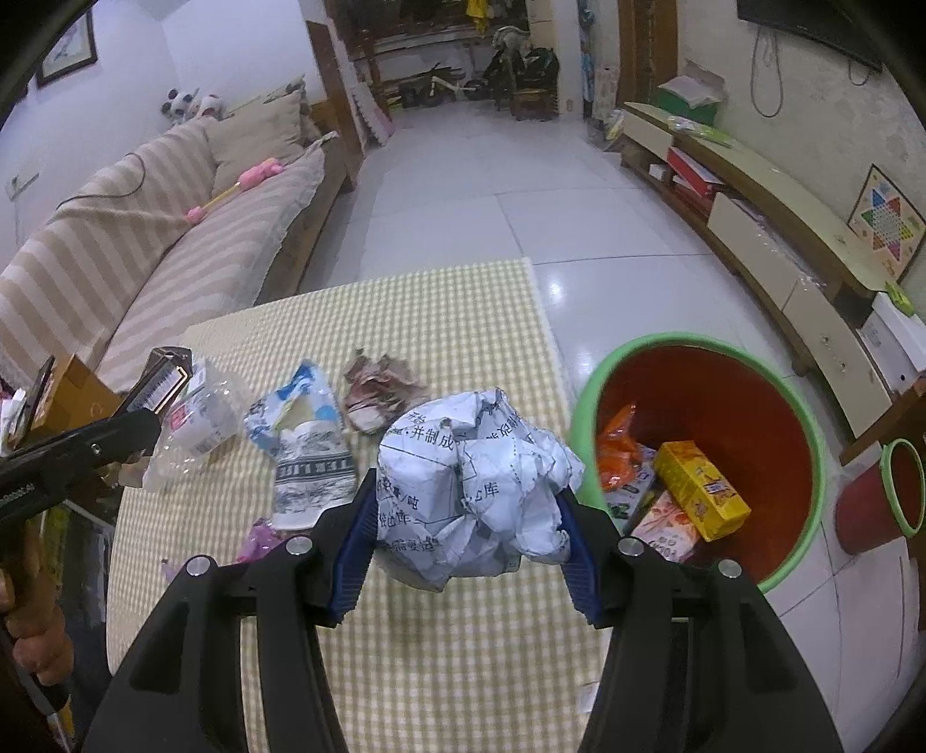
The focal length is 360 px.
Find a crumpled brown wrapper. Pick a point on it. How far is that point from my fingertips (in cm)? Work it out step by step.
Where the fingertips would meet: pixel (465, 488), depth ≈ 12.9 cm
Crumpled brown wrapper: pixel (381, 394), depth ≈ 27.2 cm
Forward = object depth - fingertip depth = 27.2 - 12.9 = 14.3 cm
Right of the fingertips ≈ -6.4 cm
Down from the fingertips ≈ -3.3 cm
Total distance = √(forward² + right² + down²) = √(14.3² + (-6.4)² + (-3.3)²) = 16.0 cm
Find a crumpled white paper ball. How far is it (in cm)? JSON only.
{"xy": [471, 475], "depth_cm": 9.5}
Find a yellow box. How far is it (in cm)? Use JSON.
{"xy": [699, 487], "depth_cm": 30.7}
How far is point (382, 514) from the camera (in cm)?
9.8
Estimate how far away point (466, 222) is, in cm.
132.7
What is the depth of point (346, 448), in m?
0.270
